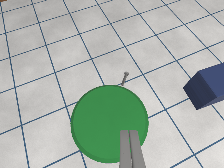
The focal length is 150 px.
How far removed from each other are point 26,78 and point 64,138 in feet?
0.363

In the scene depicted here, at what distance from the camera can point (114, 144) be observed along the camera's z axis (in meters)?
0.149

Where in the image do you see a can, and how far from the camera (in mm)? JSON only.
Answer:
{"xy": [107, 121], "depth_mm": 160}

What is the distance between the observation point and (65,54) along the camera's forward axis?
24.6cm

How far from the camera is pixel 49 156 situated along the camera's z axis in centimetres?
17.8

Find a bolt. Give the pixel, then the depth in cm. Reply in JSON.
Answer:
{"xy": [124, 78], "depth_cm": 21.8}

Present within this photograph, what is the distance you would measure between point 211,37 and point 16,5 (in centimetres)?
37.4

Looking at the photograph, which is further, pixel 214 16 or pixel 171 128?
pixel 214 16

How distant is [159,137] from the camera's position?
18.5 cm

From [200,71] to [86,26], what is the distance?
201 millimetres

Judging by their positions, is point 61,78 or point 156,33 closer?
point 61,78

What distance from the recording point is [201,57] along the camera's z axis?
0.237m

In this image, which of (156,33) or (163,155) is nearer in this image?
(163,155)

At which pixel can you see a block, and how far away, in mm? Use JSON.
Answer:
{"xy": [207, 86], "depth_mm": 166}

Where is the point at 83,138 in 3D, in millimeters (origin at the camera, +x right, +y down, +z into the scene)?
(-29, 55, 153)

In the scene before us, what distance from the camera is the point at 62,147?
0.182 metres

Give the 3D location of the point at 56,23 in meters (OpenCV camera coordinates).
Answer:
(-0.103, -0.111, 0.279)

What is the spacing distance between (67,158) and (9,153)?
7.1 cm

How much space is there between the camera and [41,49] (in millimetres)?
252

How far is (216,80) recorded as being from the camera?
16.6 cm
